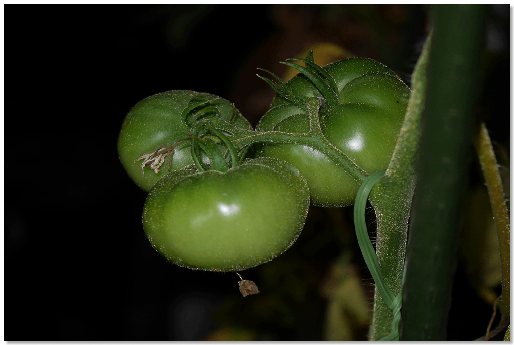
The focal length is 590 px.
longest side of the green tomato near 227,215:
65 mm
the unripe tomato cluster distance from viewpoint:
230 mm
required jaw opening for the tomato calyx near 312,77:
36 mm
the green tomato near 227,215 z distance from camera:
226 mm
